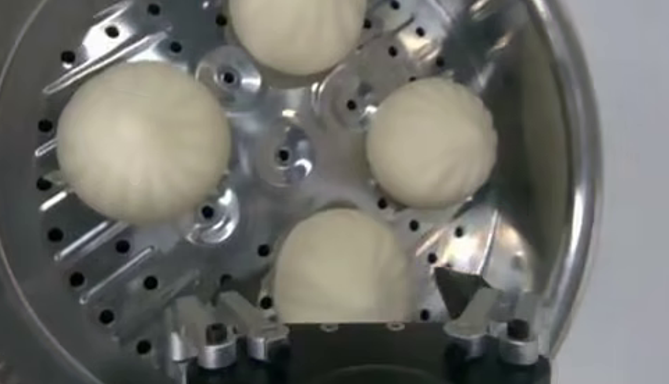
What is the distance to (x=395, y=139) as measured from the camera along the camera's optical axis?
24.3 centimetres

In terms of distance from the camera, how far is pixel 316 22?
223 millimetres

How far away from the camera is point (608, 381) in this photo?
0.403 m

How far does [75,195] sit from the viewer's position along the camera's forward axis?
0.723 feet

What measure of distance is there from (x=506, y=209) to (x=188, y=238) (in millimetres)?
183

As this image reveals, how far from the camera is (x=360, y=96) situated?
10.60 inches

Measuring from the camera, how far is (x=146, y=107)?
7.53 inches

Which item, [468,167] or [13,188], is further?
[468,167]

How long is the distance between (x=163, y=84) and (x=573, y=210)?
0.206 metres

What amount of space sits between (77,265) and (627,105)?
0.461m

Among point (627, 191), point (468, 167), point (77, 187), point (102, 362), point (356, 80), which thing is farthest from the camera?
point (627, 191)

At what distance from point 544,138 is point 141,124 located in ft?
0.672

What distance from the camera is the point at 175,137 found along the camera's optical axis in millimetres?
197

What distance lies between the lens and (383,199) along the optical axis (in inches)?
10.71

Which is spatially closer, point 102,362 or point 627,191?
point 102,362

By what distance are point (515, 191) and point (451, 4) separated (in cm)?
11.9

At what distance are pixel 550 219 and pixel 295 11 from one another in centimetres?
16.9

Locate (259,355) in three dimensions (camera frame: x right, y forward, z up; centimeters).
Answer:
(-2.4, 14.8, -5.2)

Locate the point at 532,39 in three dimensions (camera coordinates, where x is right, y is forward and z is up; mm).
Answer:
(107, 246, 83)

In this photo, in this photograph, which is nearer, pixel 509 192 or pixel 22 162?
pixel 22 162

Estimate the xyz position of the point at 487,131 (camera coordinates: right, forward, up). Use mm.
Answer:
(81, 244, 32)

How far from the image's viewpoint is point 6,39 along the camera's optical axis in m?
0.203

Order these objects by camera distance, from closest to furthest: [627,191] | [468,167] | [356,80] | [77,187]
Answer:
[77,187] < [468,167] < [356,80] < [627,191]
